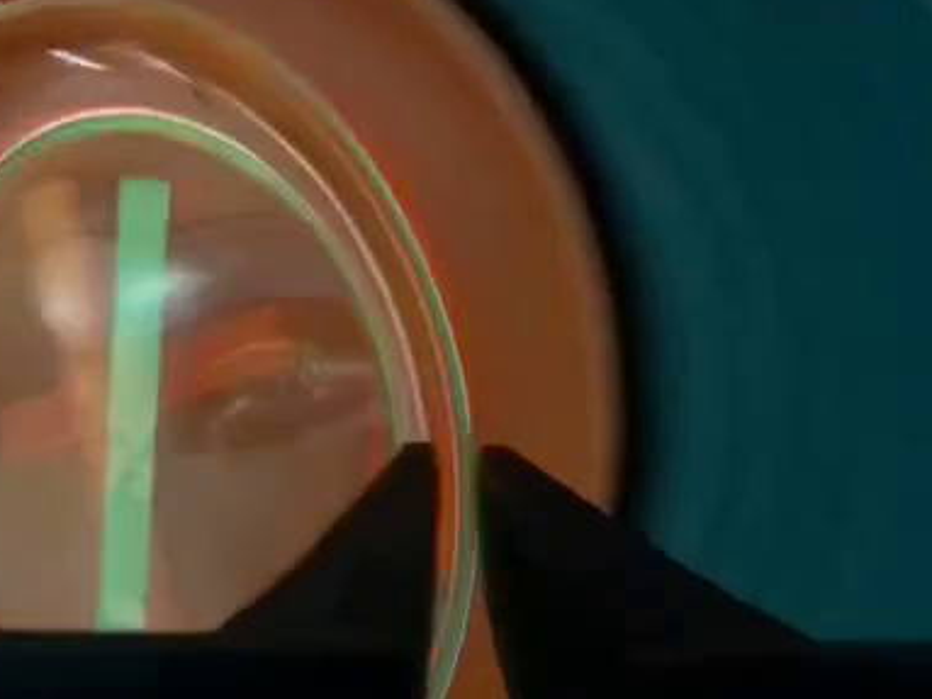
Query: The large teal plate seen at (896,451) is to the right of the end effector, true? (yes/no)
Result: Yes.
